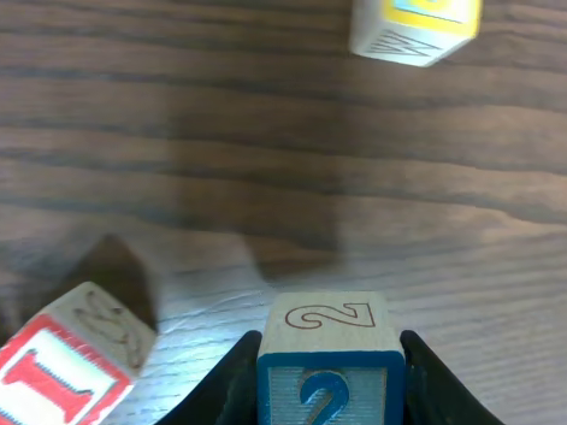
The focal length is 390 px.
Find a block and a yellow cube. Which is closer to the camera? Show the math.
Block: pixel (330, 355), depth ≈ 7.6 cm
Yellow cube: pixel (408, 31), depth ≈ 11.3 cm
Depths: 7.6 < 11.3
Answer: block
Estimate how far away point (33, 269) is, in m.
0.12
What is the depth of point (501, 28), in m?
0.15
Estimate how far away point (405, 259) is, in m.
0.15
